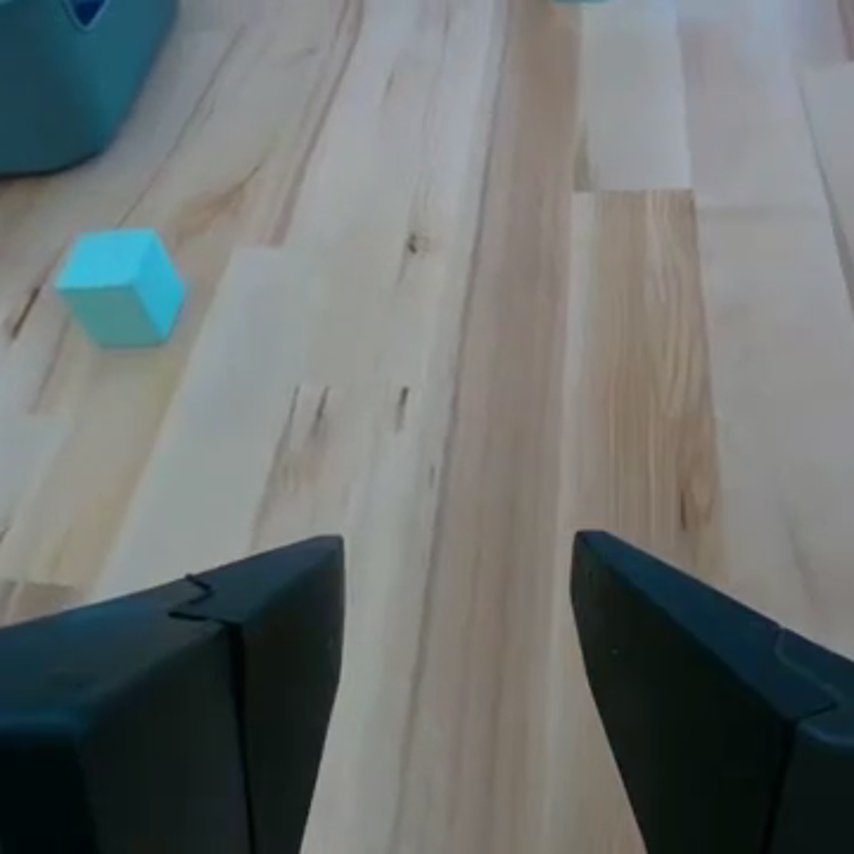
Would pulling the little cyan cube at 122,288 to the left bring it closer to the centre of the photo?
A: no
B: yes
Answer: A
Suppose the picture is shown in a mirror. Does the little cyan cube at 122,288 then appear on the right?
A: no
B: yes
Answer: B
